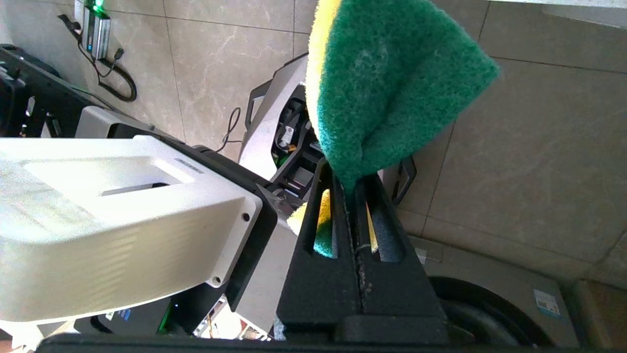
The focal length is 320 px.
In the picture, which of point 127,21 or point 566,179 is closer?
point 566,179

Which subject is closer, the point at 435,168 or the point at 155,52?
the point at 435,168

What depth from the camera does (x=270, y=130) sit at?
1.038 meters

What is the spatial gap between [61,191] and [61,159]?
59 millimetres

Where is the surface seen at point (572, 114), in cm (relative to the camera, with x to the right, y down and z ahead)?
(73.4, -18.2, 88.6)

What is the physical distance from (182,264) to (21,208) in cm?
15.1

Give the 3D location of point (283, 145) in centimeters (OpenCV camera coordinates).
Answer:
(-10.5, -11.2, 106.9)

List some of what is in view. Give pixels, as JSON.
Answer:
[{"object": "sponge", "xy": [386, 83]}]

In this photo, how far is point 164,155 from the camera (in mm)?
392

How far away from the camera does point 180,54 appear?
1.314 m

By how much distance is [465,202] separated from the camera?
3.672 feet

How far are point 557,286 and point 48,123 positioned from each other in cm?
147.4

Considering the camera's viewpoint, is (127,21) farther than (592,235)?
Yes

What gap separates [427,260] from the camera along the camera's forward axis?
3.695ft

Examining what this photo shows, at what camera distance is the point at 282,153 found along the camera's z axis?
3.611 feet

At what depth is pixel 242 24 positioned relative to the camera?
1.154 m

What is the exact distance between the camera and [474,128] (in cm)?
100.5

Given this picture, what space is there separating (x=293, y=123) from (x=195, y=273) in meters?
0.730
